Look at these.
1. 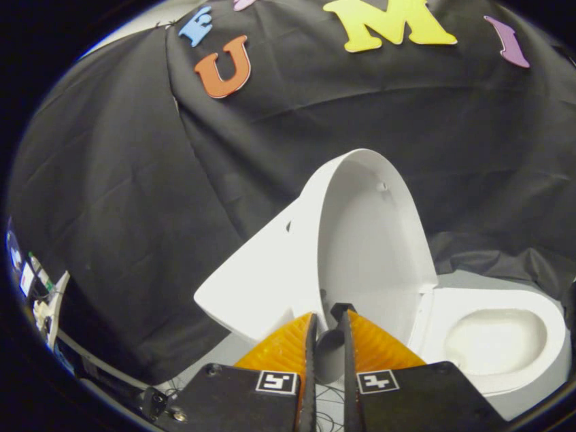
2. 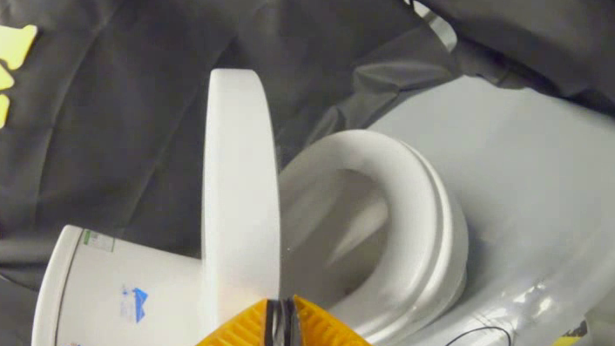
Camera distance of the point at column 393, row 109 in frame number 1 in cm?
62.6 centimetres
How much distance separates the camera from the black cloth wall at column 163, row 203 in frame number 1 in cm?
107.8 centimetres
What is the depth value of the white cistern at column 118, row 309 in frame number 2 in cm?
34.6 centimetres
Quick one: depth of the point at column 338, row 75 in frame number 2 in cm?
94.4 centimetres
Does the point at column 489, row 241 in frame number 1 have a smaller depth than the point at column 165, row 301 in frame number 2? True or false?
False
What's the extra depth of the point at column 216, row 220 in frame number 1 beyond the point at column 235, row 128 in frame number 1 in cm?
30.0 centimetres
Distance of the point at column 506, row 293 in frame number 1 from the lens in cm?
25.1 centimetres
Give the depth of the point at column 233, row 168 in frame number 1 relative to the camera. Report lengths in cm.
113.5 centimetres
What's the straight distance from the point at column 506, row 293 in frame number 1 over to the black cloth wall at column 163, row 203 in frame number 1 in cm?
144.5 centimetres
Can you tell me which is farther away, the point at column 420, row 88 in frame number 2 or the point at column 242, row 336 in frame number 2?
The point at column 420, row 88 in frame number 2
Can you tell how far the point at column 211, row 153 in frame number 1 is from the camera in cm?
112.5 centimetres
